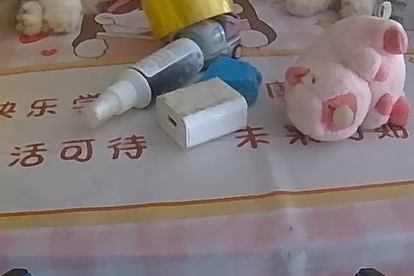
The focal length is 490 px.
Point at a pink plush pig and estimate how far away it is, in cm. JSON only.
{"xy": [346, 89], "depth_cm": 30.9}
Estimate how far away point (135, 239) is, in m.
0.273
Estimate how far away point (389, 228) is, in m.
0.273
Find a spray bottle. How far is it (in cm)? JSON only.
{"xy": [147, 85], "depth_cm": 35.8}
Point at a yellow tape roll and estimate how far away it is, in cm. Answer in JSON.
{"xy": [188, 8], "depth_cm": 40.1}
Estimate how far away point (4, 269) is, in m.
0.268
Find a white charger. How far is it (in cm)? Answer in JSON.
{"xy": [203, 116], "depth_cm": 32.6}
